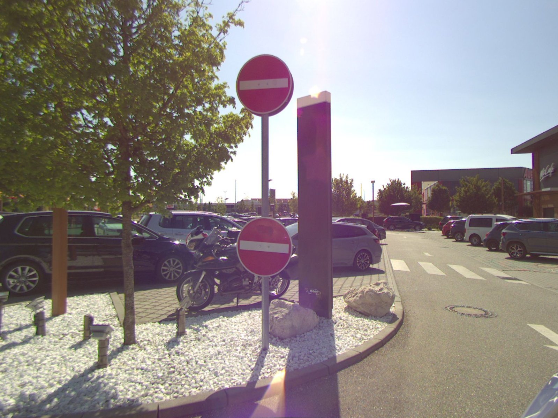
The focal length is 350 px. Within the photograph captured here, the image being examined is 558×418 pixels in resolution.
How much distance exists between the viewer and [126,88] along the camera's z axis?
2537 millimetres

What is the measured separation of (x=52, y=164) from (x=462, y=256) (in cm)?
1497

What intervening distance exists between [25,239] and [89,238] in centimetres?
104

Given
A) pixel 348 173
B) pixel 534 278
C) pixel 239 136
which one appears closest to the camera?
pixel 239 136

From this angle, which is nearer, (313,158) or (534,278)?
(313,158)

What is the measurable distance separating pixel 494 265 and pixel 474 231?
9.62 m

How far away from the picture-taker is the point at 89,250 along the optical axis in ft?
23.0

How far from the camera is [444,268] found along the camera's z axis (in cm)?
1121

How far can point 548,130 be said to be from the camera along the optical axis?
3191 centimetres

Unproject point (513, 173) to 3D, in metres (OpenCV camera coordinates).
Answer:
(51.99, -7.45, 75.51)

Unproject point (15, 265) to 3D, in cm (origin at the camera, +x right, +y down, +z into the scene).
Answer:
(-482, 100, 646)

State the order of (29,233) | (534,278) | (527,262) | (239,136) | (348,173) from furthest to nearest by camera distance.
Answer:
(348,173) → (527,262) → (534,278) → (29,233) → (239,136)

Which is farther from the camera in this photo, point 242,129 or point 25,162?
point 242,129

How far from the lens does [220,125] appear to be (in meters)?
3.90

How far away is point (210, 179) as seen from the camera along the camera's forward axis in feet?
14.4

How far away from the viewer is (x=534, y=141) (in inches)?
1375

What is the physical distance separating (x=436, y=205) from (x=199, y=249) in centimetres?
7624

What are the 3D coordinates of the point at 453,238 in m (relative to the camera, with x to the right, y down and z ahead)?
(13.56, 2.16, 26.60)

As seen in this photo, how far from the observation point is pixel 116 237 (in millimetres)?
8714

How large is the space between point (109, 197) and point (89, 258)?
462 cm

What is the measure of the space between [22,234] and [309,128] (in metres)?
5.70

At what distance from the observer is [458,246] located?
64.3 feet

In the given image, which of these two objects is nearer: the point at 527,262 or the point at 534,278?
the point at 534,278
